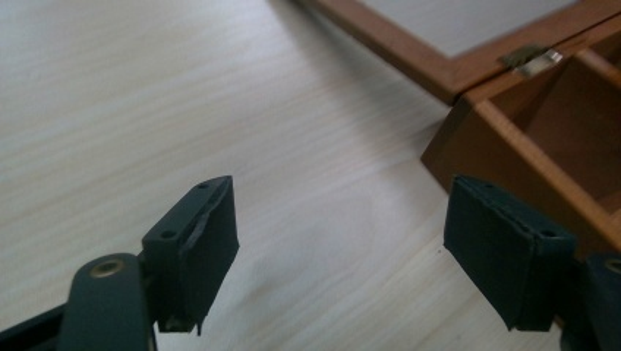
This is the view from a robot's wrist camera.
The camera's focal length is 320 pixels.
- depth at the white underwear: can't see any white underwear
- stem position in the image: not in frame
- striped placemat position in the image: not in the image
